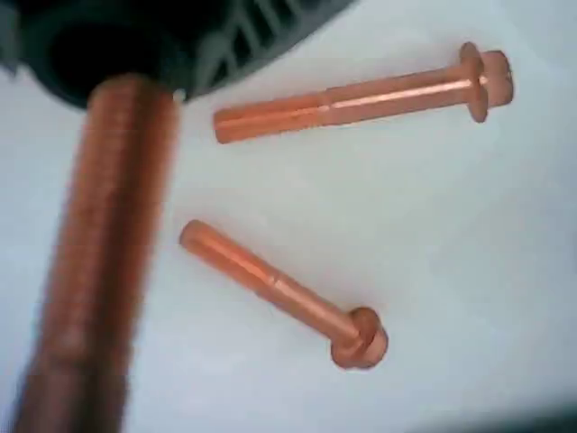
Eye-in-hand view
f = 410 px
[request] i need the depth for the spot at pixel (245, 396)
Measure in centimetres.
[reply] Around 18.0 centimetres.
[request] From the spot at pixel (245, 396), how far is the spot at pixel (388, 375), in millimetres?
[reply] That's roughly 63 millimetres.
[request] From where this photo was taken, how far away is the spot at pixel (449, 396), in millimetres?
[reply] I'd say 176 millimetres.
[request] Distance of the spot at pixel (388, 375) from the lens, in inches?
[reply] I'd estimate 7.1 inches.
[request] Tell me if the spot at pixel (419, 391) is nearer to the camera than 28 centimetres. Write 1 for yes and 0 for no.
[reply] 1
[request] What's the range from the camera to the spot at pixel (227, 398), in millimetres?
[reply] Estimated at 180 millimetres.
